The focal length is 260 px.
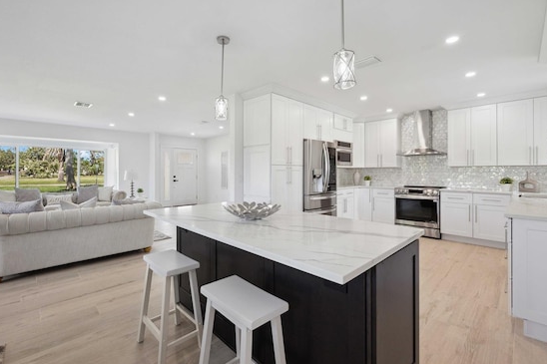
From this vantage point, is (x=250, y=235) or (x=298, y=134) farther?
(x=298, y=134)

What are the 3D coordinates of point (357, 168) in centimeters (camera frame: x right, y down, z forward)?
(192, -33, 608)

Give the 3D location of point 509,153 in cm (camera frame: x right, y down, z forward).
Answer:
(379, -47, 433)

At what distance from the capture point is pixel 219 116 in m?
2.42

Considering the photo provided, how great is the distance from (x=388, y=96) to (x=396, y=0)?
2.59 metres

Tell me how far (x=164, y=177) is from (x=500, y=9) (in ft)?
28.1

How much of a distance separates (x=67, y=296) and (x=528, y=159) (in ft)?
20.9

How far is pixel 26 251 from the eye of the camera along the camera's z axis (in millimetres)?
3025

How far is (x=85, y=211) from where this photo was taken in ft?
11.1

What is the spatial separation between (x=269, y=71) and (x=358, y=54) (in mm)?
1044

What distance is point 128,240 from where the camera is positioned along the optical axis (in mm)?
3796

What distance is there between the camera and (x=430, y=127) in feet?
17.1

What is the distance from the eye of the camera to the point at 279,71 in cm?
316

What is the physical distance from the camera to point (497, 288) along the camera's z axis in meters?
2.86

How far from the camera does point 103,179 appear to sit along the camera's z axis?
7.82 m

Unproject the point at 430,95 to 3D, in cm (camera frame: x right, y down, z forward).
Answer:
(251, -140, 422)

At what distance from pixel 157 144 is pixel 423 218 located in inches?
291

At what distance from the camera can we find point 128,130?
7514 millimetres

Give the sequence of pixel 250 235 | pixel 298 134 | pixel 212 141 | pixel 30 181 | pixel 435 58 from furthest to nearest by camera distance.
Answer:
pixel 212 141 > pixel 30 181 > pixel 298 134 > pixel 435 58 > pixel 250 235

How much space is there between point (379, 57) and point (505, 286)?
2760mm

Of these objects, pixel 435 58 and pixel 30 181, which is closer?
pixel 435 58

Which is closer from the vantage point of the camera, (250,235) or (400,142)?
(250,235)

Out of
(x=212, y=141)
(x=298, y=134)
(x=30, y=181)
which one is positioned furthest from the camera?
(x=212, y=141)
